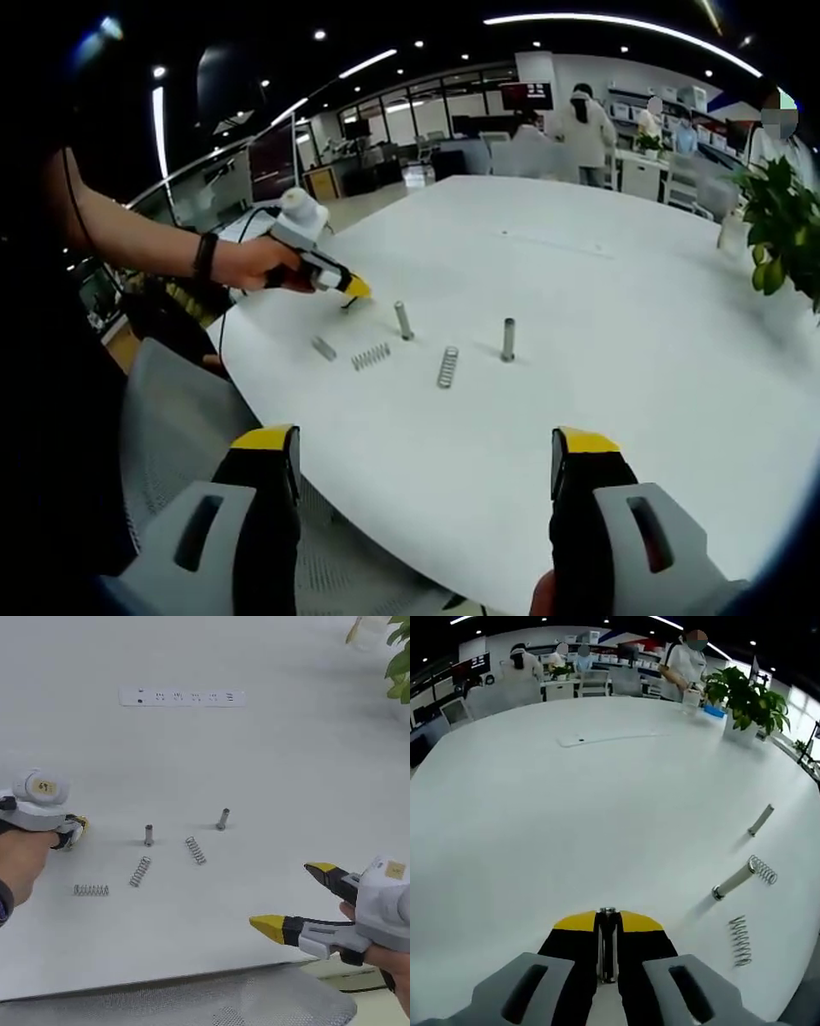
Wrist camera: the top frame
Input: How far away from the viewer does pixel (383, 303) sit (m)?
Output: Estimated at 0.443m.
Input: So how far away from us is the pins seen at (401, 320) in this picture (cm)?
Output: The depth is 34.6cm.
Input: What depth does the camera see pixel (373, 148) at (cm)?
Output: That's 471.3cm.
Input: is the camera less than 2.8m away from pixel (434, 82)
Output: No
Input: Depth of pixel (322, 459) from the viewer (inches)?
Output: Depth: 9.6in.
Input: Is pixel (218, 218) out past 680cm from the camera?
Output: No
